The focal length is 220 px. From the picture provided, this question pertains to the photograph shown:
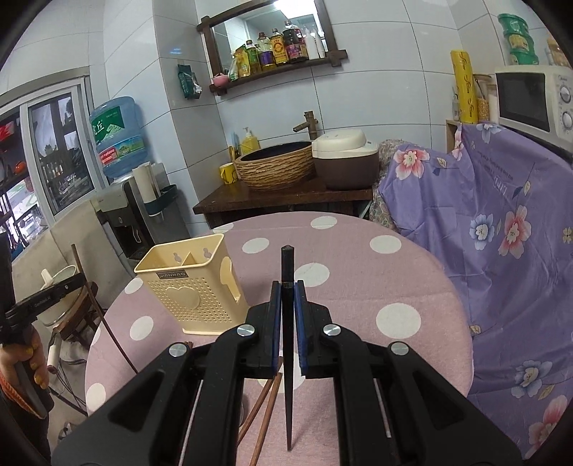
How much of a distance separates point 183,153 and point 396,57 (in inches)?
46.35

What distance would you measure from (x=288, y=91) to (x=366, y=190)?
2.355 feet

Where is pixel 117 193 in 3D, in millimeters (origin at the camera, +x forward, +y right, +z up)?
(759, -756, 171)

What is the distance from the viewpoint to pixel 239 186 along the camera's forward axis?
108.1cm

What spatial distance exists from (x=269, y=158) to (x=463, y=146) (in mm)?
847

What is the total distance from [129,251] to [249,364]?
50.56 inches

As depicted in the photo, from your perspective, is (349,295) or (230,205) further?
(230,205)

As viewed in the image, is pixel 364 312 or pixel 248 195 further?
pixel 248 195

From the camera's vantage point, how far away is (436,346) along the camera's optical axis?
0.222m

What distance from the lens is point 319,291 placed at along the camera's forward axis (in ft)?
1.242

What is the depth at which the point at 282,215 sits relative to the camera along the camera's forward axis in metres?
0.674

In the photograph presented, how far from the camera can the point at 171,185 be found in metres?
0.992

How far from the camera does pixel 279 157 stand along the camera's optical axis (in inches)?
31.29

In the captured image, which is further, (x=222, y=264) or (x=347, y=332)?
(x=222, y=264)

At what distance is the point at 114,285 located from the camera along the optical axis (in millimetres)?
942

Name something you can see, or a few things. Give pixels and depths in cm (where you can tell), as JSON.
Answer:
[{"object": "purple floral cloth", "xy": [501, 251]}, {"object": "holder", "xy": [195, 283], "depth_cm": 26.6}, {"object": "black chopstick", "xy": [287, 265]}]

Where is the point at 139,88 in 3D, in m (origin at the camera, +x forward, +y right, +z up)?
(0.754, -0.754, 0.730)

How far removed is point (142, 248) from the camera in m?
0.968
